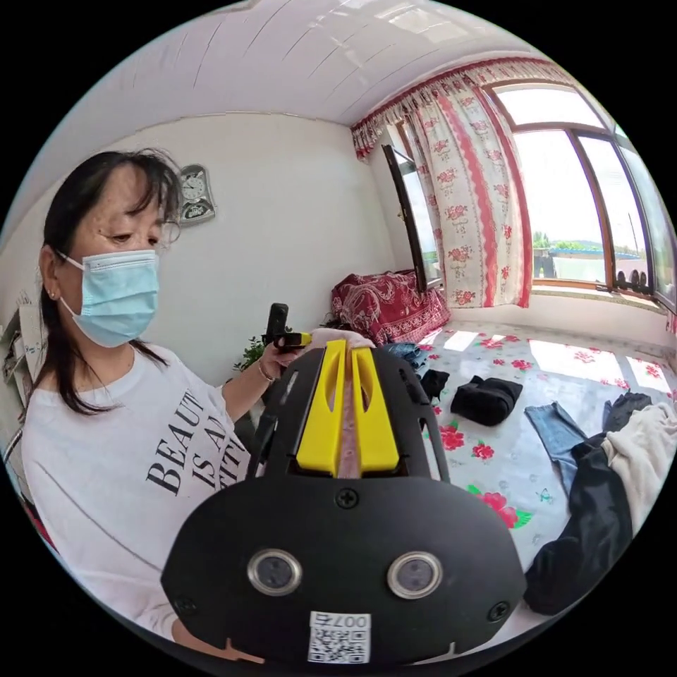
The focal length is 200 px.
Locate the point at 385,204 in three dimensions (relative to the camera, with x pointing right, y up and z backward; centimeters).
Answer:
(48.1, 150.6, -175.6)

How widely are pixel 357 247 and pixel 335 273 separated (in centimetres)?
37.8

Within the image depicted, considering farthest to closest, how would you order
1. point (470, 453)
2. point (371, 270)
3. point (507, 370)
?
1. point (371, 270)
2. point (507, 370)
3. point (470, 453)

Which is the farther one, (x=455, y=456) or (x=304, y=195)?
(x=304, y=195)

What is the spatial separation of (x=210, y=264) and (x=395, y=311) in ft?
4.56

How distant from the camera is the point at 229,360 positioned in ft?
4.25

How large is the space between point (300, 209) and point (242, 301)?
902 millimetres

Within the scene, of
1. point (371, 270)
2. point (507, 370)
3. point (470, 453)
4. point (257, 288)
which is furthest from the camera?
point (371, 270)

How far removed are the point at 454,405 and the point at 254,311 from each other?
1358mm

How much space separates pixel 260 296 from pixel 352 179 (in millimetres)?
1504

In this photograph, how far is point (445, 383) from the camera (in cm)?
93.1

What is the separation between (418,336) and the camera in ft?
4.98

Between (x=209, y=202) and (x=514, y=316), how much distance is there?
2.49 m

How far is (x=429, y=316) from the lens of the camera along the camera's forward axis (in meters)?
1.59

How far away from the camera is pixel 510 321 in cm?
124.5

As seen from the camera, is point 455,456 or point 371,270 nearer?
point 455,456

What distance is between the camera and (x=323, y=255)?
5.097 ft

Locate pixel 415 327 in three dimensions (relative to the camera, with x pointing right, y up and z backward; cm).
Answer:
(60.0, 14.9, -151.4)

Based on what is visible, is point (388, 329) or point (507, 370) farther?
point (388, 329)

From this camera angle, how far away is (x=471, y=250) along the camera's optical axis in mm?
1165

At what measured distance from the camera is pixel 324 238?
153.7 centimetres

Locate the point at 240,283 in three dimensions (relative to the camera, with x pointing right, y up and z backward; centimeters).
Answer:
(-70.7, 44.3, -126.7)

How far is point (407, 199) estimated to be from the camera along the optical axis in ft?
4.00
